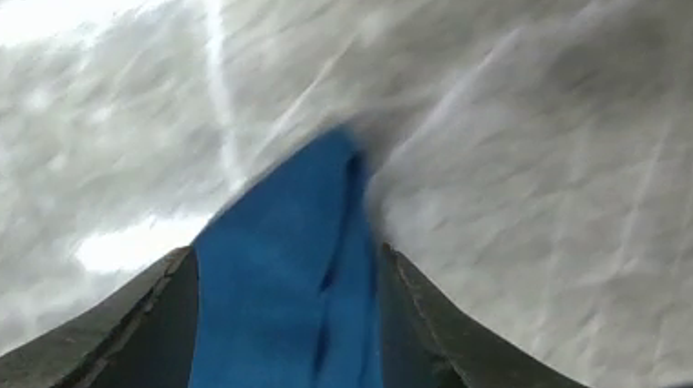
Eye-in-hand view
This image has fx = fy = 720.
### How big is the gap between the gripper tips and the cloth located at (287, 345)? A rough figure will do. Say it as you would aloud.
seven centimetres

